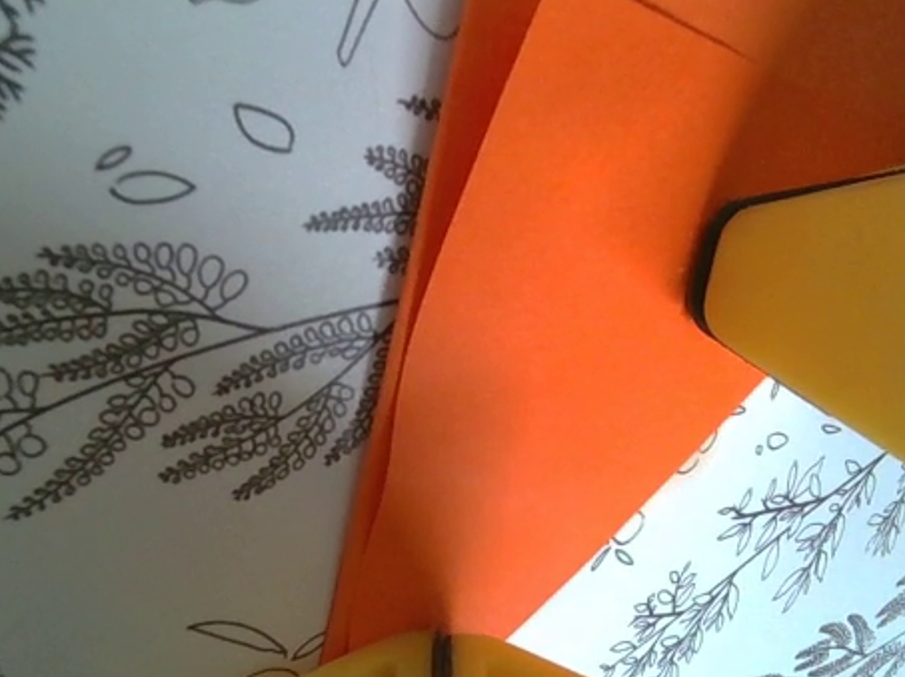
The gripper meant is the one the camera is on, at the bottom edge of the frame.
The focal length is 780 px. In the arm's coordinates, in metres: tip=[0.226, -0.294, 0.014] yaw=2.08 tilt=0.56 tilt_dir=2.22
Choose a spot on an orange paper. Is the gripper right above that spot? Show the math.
Orange paper: at (660, 66)
Where the gripper would land: (432, 665)
Gap right in the image ≈ 0.027 m
Gap up in the image ≈ 0.067 m
Image right, in the arm's axes = (cos(yaw), sin(yaw)) = (cos(2.08), sin(2.08)) = (-0.487, 0.873)
Image up, in the arm's axes = (-sin(yaw), cos(yaw)) = (-0.873, -0.487)
Move = gap right × image right + gap up × image up = 0.027 × (-0.487, 0.873) + 0.067 × (-0.873, -0.487) = (-0.072, -0.009) m
New position = tip + move = (0.226, -0.294) + (-0.072, -0.009) = (0.154, -0.303) m
Distance to move = √((-0.072)² + (-0.009)²) = 0.073 m
Lined up (within 0.02 m)? 0.073 ≥ 0.02, so no
